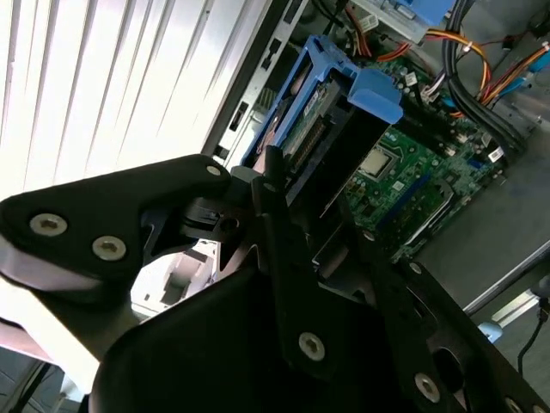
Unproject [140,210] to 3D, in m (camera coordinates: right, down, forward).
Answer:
(-0.033, 0.001, 0.083)

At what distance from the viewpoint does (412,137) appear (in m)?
0.429

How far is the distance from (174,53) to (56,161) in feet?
0.809

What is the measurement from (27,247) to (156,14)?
1.335ft

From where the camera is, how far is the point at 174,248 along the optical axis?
0.341ft

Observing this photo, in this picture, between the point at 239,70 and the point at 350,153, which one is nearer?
the point at 350,153

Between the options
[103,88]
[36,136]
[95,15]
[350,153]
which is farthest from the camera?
[36,136]

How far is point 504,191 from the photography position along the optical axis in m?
0.429

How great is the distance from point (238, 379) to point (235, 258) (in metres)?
0.048

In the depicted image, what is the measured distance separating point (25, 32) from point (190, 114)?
0.212 meters

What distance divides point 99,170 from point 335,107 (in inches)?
18.45

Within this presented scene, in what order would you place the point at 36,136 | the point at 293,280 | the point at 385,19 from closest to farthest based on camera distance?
the point at 293,280
the point at 385,19
the point at 36,136

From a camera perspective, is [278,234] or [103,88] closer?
[278,234]

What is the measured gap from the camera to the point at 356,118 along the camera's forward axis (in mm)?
123

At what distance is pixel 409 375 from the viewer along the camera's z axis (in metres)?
0.070

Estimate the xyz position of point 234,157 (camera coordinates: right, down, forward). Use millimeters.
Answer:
(-35, -41, 303)

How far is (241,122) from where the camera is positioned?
0.918ft

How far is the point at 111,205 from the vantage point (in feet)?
0.262

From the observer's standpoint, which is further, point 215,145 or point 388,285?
point 215,145

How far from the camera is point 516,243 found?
14.83 inches

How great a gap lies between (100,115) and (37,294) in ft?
1.486

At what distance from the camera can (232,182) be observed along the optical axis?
11.5 cm

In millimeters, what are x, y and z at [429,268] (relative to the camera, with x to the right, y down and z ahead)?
(225, 94, 491)
